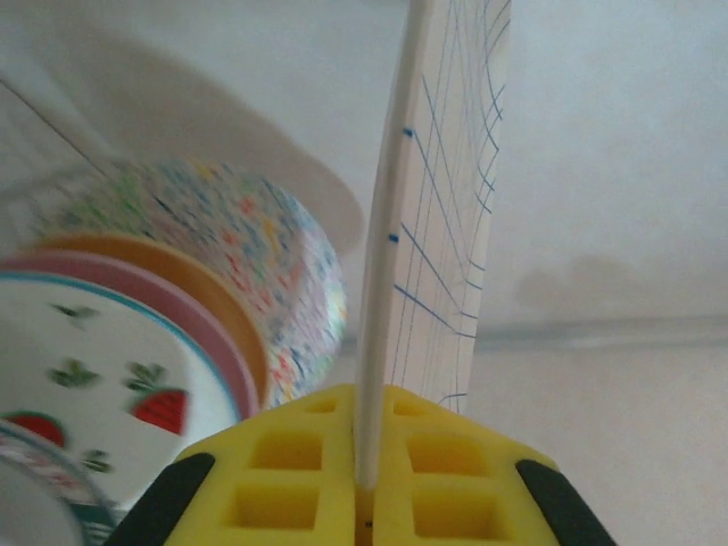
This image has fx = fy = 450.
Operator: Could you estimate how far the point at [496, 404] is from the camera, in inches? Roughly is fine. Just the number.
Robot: 31
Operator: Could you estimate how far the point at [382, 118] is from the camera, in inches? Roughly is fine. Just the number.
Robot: 14
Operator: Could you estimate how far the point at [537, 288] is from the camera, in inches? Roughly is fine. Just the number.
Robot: 25
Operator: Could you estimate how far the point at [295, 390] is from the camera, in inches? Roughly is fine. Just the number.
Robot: 16
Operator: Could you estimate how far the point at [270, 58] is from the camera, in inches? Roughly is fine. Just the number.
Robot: 12
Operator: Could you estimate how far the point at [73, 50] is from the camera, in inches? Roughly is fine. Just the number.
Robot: 12
